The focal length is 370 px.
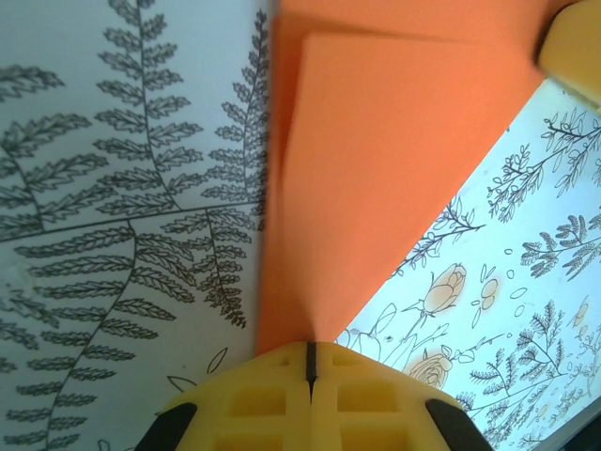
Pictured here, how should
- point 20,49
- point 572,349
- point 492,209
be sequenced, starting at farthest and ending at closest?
point 572,349 → point 492,209 → point 20,49

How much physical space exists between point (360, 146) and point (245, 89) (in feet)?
0.093

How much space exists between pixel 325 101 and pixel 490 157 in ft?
0.199

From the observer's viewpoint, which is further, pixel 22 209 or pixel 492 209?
pixel 492 209

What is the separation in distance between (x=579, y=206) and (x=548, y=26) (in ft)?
0.267

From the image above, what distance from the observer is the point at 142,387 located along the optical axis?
74 millimetres

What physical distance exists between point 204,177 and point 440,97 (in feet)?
0.194

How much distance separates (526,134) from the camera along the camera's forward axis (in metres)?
0.111

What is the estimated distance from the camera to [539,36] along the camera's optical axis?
9.6cm

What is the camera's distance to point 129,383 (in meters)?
0.072

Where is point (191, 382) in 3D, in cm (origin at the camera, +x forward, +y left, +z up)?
(8.0, 2.5, -3.4)

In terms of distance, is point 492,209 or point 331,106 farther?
point 492,209

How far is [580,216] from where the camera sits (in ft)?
0.491

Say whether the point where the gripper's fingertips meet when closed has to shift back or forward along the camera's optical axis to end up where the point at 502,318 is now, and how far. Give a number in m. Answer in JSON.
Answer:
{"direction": "forward", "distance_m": 0.052}

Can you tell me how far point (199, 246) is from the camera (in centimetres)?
7.0

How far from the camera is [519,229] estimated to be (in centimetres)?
12.8

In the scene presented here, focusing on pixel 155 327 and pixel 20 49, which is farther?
pixel 155 327

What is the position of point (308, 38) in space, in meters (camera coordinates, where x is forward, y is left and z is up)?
(0.066, -0.001, 0.034)

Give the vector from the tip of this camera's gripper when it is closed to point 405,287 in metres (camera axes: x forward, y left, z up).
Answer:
(0.013, -0.028, 0.017)

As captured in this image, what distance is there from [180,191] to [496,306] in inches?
5.01

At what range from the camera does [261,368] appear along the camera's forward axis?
0.076m

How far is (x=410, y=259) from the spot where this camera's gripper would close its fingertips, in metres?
0.039

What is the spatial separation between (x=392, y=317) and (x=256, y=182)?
0.062 m

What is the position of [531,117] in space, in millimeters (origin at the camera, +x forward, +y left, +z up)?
(109, -68, 33)

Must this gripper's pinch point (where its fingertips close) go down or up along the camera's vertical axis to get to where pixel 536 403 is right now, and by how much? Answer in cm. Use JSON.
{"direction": "down", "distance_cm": 6.5}

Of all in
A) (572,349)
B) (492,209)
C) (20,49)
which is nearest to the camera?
(20,49)

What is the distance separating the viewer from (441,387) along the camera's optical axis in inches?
5.52
